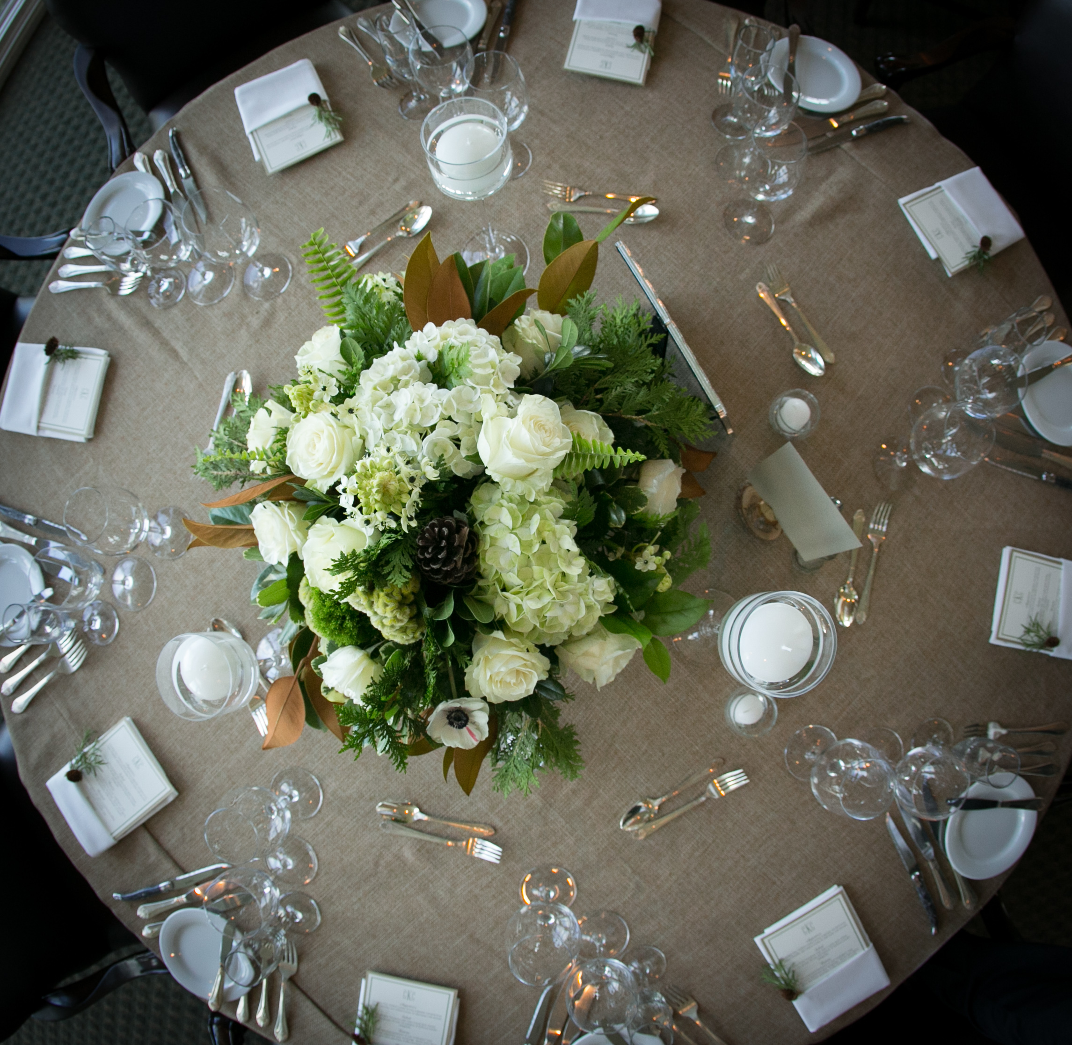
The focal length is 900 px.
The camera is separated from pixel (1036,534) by 4.6 ft.
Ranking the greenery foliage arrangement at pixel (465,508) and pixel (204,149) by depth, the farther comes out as pixel (204,149).
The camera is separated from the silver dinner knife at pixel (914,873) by 4.4 ft.
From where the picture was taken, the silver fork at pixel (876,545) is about 4.6 ft away.
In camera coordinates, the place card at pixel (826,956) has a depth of 4.4 ft.
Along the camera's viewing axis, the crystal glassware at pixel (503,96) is 4.9 ft out.
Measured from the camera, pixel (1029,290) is 4.8 ft away.
